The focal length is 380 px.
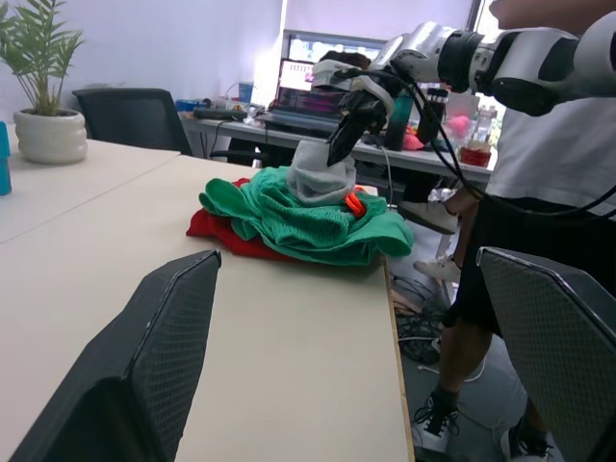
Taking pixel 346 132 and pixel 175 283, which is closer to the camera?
pixel 175 283

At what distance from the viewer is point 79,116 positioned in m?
0.64

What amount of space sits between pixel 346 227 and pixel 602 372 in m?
0.35

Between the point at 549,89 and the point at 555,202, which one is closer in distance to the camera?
the point at 549,89

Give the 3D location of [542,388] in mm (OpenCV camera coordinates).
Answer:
(47, 32, 75)

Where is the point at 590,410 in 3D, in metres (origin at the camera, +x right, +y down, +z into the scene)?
(0.048, 0.031, 0.063)

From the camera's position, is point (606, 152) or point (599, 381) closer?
point (599, 381)

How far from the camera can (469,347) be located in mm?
929

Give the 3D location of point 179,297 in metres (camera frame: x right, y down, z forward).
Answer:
(-0.024, 0.013, 0.072)

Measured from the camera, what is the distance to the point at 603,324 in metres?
0.06

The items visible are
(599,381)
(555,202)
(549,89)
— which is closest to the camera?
(599,381)

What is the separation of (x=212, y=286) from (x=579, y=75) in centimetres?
38.5

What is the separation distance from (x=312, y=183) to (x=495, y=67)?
23.2 cm

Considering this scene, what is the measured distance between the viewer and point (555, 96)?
355 millimetres

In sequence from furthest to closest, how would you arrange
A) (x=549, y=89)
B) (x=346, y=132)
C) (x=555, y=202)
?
(x=555, y=202) → (x=346, y=132) → (x=549, y=89)

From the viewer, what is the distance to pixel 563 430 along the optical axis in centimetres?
6.9

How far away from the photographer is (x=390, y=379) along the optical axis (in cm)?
28.0

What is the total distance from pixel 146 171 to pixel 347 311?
0.49 metres

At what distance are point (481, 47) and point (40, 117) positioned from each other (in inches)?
25.35

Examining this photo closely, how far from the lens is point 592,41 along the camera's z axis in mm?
316

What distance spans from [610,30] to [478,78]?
11.6cm

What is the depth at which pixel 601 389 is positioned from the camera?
0.200 ft

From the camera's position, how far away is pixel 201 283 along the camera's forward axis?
8.5cm
